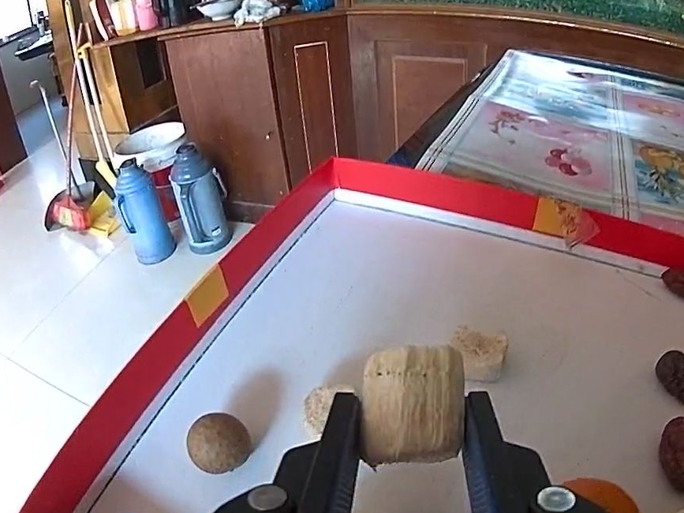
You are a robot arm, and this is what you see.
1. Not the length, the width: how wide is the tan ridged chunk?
23 mm
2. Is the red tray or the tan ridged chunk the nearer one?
the tan ridged chunk
